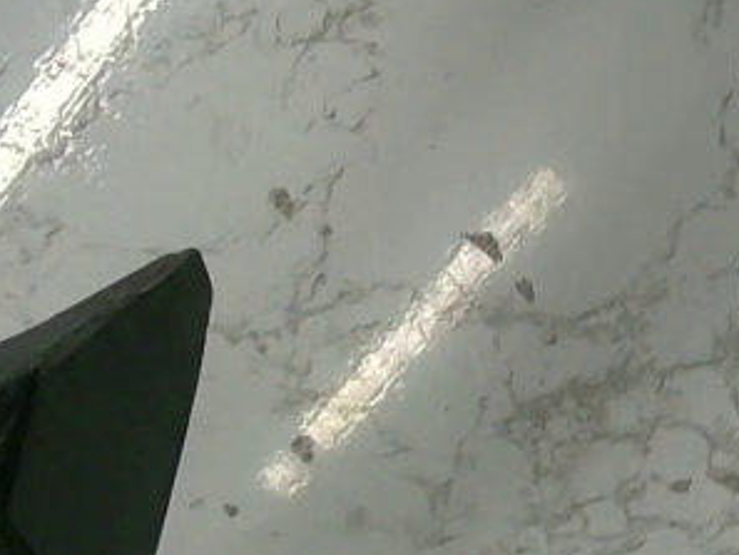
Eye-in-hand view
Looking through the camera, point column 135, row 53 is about 0.279 m away.
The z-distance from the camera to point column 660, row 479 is 0.332 m.
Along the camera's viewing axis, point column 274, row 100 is 0.284 m out.
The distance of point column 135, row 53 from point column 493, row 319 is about 0.134 m.
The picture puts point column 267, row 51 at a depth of 0.278 m.
